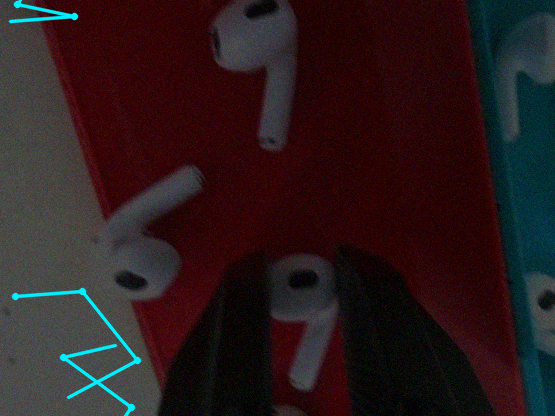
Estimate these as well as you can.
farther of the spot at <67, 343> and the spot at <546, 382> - The spot at <546, 382>
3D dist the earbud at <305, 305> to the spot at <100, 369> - 6 cm
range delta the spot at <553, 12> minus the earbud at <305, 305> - 3 cm
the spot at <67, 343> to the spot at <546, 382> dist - 14 cm
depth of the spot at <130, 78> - 10 cm
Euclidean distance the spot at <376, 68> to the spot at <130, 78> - 6 cm
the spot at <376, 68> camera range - 11 cm
